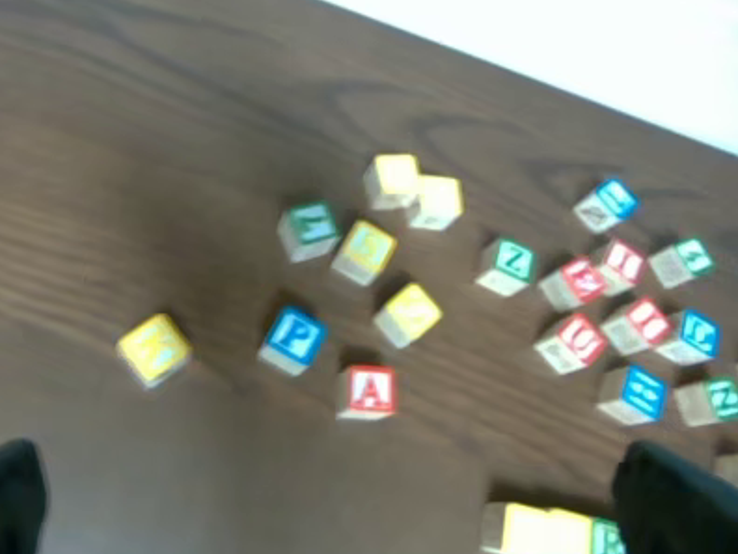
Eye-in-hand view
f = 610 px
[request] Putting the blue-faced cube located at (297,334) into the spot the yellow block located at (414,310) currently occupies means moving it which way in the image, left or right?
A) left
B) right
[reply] B
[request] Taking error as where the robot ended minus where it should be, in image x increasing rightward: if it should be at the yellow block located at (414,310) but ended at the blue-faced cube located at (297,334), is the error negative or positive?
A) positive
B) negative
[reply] B
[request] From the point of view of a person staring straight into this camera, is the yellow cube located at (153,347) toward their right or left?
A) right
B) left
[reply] A
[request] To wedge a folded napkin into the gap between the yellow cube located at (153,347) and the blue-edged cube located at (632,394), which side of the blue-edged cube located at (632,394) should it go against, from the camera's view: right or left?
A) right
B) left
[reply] B
